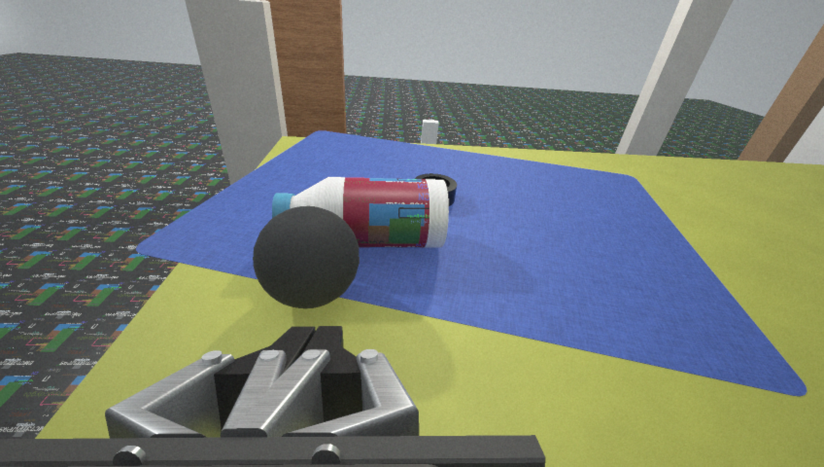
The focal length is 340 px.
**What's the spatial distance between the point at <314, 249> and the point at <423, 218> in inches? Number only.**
3.8

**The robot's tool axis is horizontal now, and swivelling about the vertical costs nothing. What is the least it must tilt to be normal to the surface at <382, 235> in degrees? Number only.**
9

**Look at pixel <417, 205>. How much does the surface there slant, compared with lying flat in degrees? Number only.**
47

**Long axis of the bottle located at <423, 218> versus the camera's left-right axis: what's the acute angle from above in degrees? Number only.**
5

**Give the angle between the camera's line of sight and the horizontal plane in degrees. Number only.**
34

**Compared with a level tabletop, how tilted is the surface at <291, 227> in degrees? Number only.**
22

